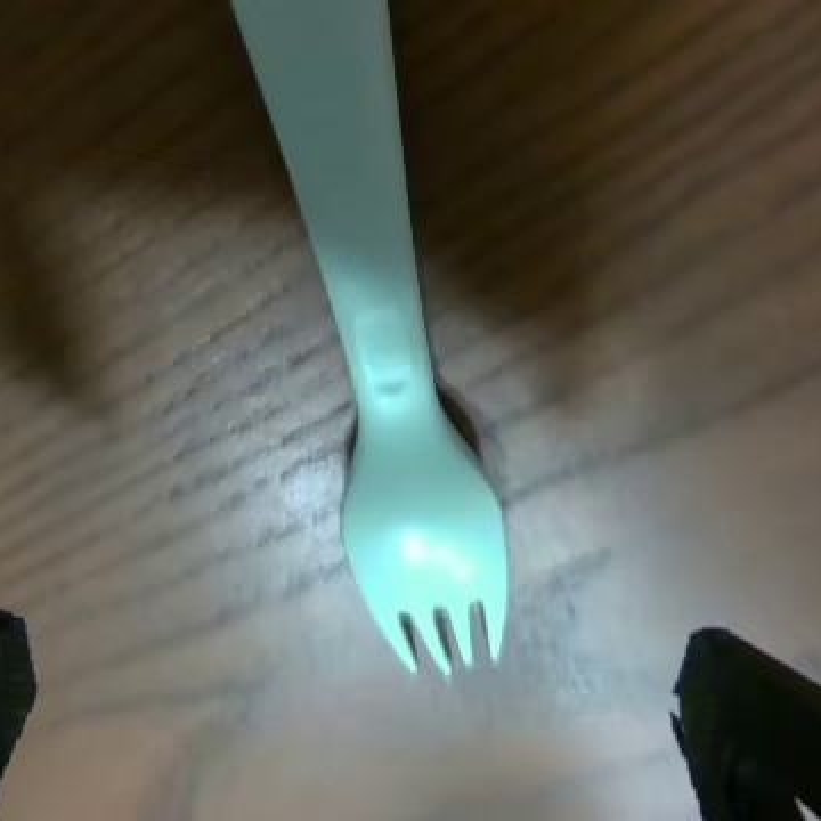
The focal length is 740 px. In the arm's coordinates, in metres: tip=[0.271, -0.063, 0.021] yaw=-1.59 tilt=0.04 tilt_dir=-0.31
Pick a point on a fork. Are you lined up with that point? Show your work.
Fork: at (425, 539)
Going straight down, the gripper lands at: (347, 550)
Gap right in the image ~ 0.013 m
Gap up in the image ~ 0.003 m
Image right, in the arm's axes = (cos(yaw), sin(yaw)) = (cos(-1.59), sin(-1.59)) = (-0.019, -1.000)
Image up, in the arm's axes = (-sin(yaw), cos(yaw)) = (1.000, -0.019)
Move = gap right * image right + gap up * image up = 0.013 * (-0.019, -1.000) + 0.003 * (1.000, -0.019) = (0.003, -0.013) m
New position = tip + move = (0.271, -0.063) + (0.003, -0.013) = (0.274, -0.076) m
Length of the move = sqrt(0.003**2 + (-0.013)**2) = 0.013 m
Lined up (within 0.02 m)? 0.013 < 0.02, so yes
